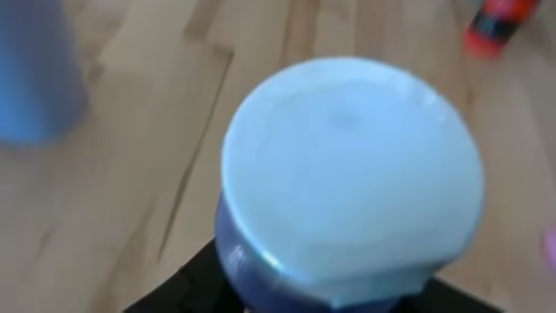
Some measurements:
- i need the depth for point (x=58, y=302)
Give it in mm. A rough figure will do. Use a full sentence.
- Point (x=58, y=302) lies at roughly 153 millimetres from the camera.
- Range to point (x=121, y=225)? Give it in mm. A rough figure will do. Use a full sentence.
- The distance from the camera to point (x=121, y=225) is 179 millimetres.
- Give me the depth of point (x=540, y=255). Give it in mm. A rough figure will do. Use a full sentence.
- The camera is separated from point (x=540, y=255) by 206 millimetres.
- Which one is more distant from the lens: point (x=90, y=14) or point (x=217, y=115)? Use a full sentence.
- Seen from the camera, of point (x=90, y=14) and point (x=217, y=115) the further one is point (x=90, y=14).
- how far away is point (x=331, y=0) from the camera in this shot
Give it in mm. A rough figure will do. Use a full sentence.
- The estimated depth of point (x=331, y=0) from the camera is 340 millimetres.
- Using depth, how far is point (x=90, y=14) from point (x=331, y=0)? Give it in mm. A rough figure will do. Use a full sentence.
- The distance from point (x=90, y=14) to point (x=331, y=0) is 202 millimetres.
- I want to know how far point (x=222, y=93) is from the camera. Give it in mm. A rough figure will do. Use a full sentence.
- In camera coordinates, point (x=222, y=93) has a depth of 247 millimetres.
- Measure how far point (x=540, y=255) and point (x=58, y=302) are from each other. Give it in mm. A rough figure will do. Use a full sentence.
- distance from point (x=540, y=255) to point (x=58, y=302) is roughly 246 millimetres
